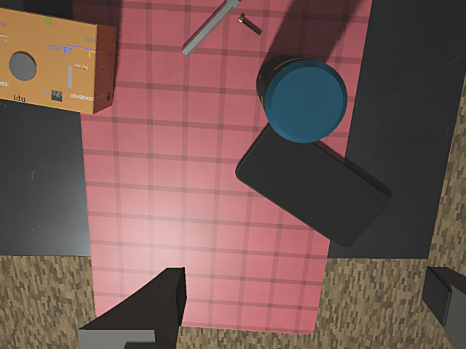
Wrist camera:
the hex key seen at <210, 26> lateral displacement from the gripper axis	left by 5.6 cm
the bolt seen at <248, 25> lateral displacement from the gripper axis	left by 2.1 cm
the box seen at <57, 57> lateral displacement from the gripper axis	left by 18.1 cm
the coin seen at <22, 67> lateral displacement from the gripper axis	left by 21.0 cm
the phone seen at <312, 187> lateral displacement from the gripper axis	right by 4.9 cm
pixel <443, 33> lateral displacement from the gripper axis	right by 16.1 cm
